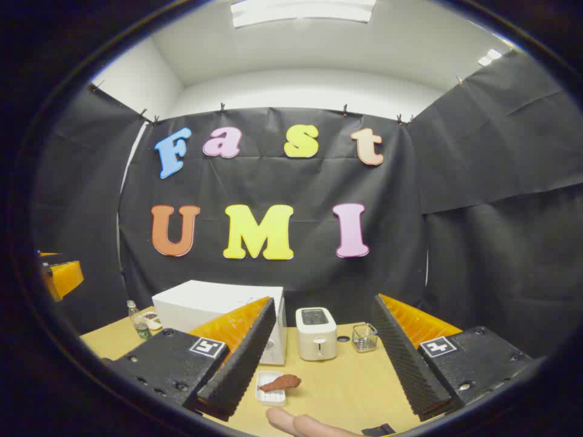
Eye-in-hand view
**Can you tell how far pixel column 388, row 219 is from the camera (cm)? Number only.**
93.7

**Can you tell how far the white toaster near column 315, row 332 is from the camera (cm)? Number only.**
48.2

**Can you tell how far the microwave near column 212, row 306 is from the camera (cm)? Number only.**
48.6

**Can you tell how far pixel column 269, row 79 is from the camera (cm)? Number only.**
133.0

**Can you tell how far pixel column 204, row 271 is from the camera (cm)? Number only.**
92.9

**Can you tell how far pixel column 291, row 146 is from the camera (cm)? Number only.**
104.7

